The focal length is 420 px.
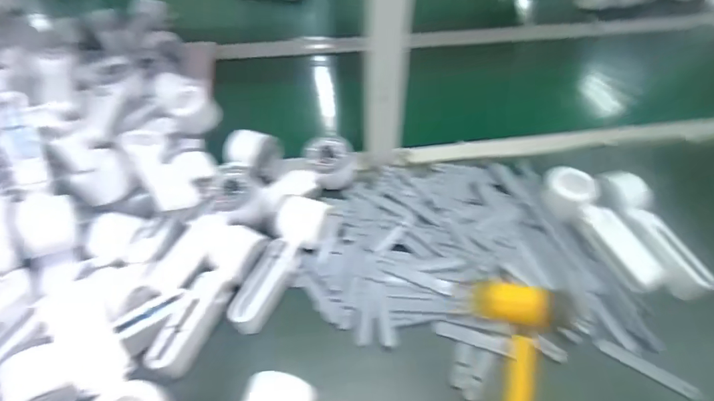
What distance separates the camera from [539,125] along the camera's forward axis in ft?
4.330

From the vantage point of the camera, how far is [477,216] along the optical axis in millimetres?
536

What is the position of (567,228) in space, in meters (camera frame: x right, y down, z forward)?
(0.259, 0.035, 0.519)

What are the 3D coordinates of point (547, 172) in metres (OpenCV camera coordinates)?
(0.251, -0.036, 0.555)

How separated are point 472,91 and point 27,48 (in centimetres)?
116.9

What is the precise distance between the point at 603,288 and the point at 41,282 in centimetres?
61.2

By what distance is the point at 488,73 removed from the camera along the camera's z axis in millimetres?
1341

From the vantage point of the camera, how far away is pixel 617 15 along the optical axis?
1026 mm

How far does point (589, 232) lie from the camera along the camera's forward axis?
508 millimetres

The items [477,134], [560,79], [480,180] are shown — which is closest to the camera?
[480,180]

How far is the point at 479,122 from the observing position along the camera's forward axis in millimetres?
1423

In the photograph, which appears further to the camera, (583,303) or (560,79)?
(560,79)

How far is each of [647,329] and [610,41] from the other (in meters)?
1.430

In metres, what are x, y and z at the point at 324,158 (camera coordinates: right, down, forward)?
(-0.042, -0.055, 0.552)

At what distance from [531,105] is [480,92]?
0.553 feet

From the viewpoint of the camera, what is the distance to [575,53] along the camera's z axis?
1.174 m

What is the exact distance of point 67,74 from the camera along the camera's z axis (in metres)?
0.619

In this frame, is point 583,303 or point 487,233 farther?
point 487,233

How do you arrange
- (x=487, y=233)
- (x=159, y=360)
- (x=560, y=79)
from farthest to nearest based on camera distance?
1. (x=560, y=79)
2. (x=487, y=233)
3. (x=159, y=360)

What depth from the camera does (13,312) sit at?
1.388 ft

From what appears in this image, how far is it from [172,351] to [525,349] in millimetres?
322

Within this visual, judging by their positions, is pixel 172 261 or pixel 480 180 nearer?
pixel 172 261

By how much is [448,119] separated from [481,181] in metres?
0.949
